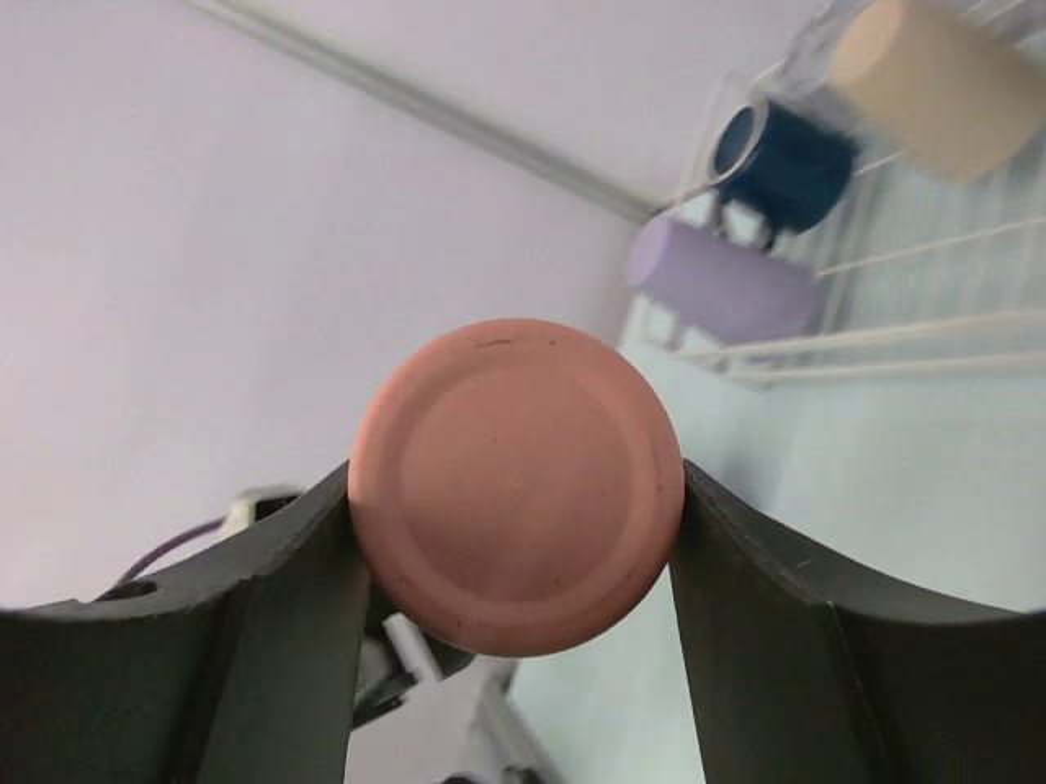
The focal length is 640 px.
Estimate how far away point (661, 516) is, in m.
0.115
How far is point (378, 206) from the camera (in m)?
0.848
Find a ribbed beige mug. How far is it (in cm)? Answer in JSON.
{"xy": [956, 97], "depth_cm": 35.2}
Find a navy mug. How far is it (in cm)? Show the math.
Pixel: (778, 164)
Edges: (714, 146), (833, 205)
Size in pixels = √((833 - 714)² + (205 - 146)²) = 133 px
Physical size ≈ 10.6 cm
Depth = focal length · physical size / size in pixels = 640 · 10.6 / 133 = 51.0 cm
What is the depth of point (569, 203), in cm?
93.9
